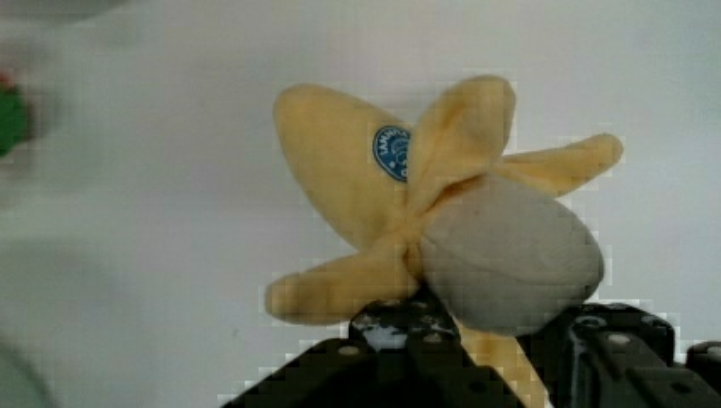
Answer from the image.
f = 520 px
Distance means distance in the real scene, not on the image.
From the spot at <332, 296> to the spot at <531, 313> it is 5.4cm.
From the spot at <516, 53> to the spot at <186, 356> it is 22.3cm.
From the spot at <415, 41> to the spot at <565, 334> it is 18.0cm.
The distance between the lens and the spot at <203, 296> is 25.8cm.
